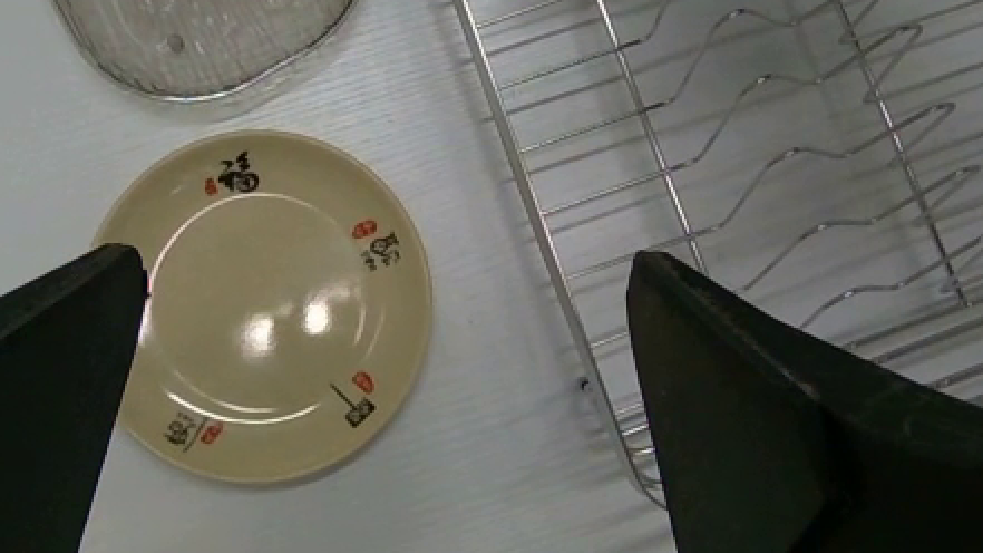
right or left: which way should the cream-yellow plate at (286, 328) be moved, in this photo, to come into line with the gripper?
Right.
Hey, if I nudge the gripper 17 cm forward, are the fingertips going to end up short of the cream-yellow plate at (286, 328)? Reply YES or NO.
NO.
